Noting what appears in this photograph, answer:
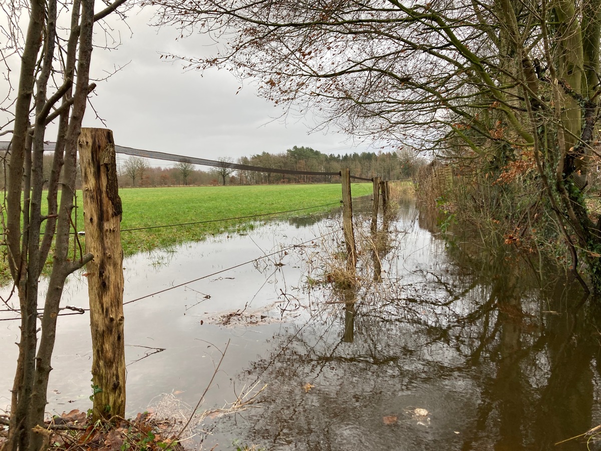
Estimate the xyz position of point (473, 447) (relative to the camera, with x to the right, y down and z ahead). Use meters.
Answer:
(1.20, 1.54, 2.71)

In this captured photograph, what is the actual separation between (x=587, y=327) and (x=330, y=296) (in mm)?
3404

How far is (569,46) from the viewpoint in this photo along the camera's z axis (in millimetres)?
5359

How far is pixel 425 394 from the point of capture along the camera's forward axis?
11.2 ft

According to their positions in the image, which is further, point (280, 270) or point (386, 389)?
point (280, 270)

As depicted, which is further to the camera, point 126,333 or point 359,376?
point 126,333

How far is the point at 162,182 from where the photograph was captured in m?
15.7

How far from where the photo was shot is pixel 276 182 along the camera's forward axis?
34.4ft

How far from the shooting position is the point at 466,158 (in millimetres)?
8914

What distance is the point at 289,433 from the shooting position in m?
2.87

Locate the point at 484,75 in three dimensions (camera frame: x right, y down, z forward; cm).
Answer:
(284, -231, 605)

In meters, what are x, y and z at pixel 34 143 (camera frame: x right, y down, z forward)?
(-1.13, -0.35, 1.67)

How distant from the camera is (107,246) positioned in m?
2.57

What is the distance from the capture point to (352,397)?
3359 millimetres

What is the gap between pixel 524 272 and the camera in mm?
7793

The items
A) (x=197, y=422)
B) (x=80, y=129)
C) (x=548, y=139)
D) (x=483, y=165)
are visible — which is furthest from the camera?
(x=483, y=165)

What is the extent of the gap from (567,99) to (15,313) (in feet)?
26.0

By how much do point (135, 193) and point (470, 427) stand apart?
41452 millimetres

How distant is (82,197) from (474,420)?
10.7ft

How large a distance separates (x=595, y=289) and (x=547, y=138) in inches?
98.9

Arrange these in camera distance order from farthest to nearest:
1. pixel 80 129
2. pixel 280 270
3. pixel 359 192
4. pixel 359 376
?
pixel 359 192
pixel 280 270
pixel 359 376
pixel 80 129

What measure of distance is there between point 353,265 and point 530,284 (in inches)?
124

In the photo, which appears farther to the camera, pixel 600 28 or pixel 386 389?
pixel 600 28
